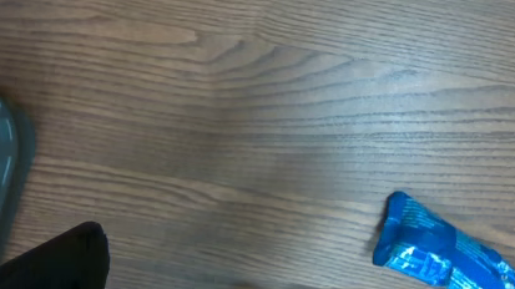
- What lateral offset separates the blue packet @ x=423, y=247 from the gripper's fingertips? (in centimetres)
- right by 8.3 cm
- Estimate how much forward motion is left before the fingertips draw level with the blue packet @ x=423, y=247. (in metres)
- roughly 0.159 m
